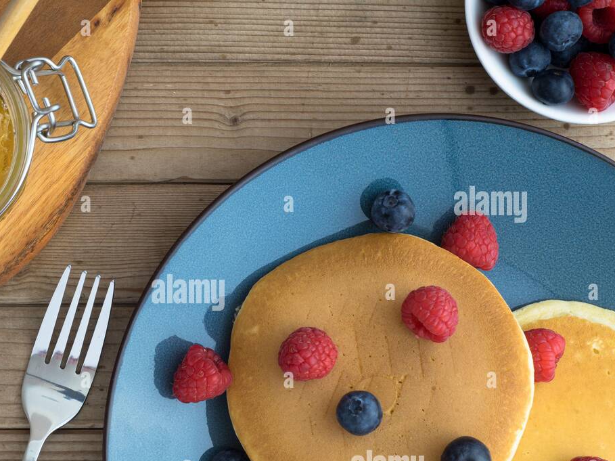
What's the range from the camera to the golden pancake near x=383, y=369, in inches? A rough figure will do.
16
